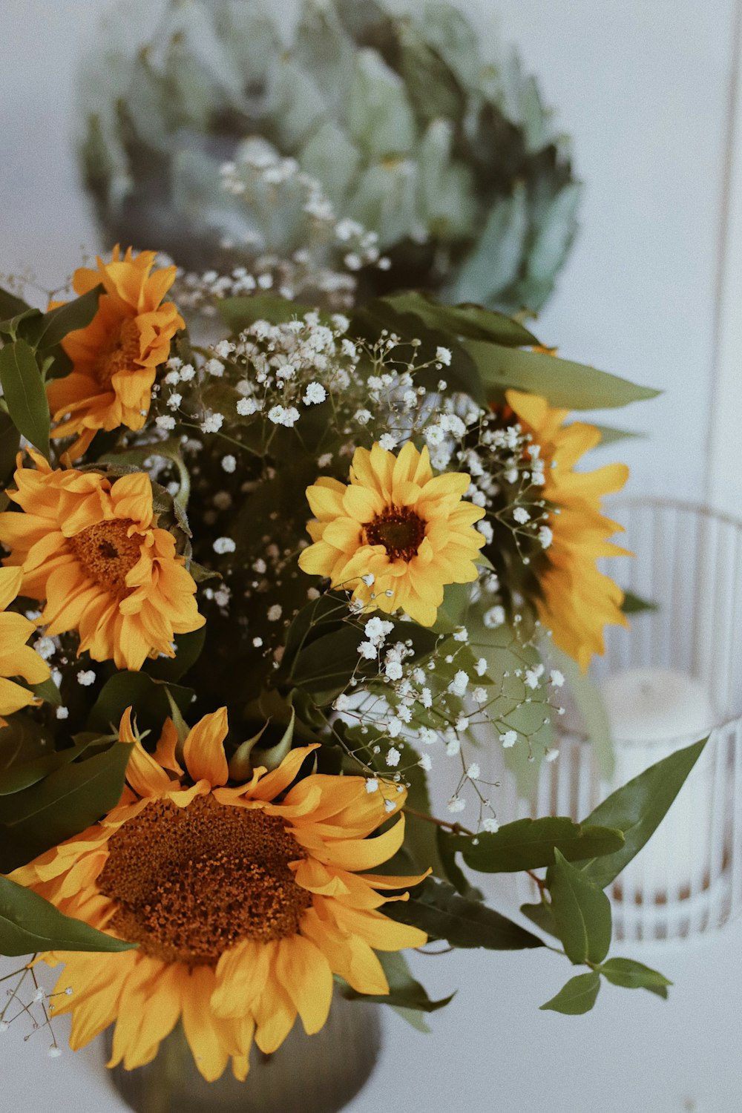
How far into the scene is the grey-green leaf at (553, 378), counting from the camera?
Approx. 22.5 inches.

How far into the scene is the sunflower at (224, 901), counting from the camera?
Approx. 18.9 inches.

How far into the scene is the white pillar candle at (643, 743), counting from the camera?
Approx. 26.1 inches.

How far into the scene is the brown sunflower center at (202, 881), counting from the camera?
Approx. 18.8 inches.

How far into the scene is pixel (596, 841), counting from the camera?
Approx. 18.5 inches.

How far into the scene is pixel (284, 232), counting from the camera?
Approx. 29.4 inches.

